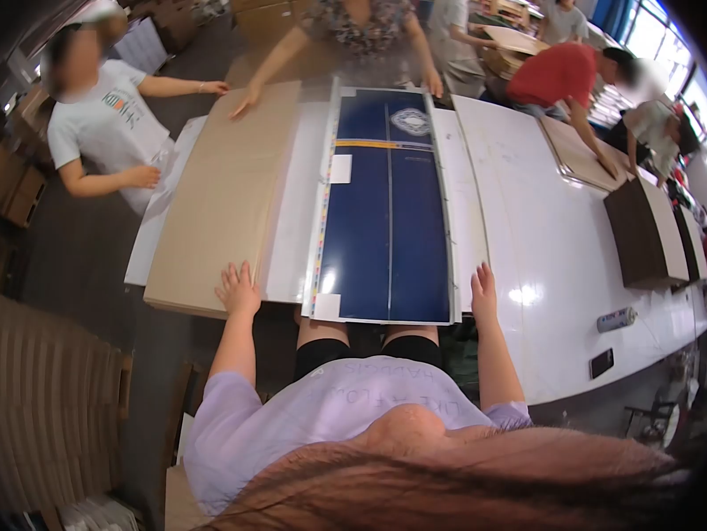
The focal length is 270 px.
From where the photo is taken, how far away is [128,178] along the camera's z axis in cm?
62.6

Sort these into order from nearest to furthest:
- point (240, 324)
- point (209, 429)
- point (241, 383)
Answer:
1. point (209, 429)
2. point (241, 383)
3. point (240, 324)

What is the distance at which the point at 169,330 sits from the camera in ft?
4.006

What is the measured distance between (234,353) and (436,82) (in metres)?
1.112

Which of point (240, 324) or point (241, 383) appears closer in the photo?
point (241, 383)

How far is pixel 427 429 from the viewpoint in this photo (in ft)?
0.311

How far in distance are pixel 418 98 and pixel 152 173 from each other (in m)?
1.074

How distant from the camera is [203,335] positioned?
1201 millimetres

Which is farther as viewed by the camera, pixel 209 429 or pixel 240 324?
pixel 240 324

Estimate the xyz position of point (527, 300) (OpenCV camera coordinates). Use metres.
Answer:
(0.518, 0.105, 0.681)

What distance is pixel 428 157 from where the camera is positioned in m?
0.865

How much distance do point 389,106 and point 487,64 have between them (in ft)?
4.472

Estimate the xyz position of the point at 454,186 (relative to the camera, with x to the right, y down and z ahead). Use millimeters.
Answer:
(329, -253, 809)

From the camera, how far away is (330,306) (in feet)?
2.251

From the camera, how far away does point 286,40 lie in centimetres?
76.1

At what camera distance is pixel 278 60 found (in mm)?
796

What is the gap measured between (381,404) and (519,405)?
0.263m

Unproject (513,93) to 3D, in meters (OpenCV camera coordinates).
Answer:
(0.862, -0.880, 1.019)

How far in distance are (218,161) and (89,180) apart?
534 mm

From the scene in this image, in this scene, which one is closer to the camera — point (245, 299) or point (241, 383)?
point (241, 383)

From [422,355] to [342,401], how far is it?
3.167 feet

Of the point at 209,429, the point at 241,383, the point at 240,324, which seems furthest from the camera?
the point at 240,324

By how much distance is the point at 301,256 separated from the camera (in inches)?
29.18
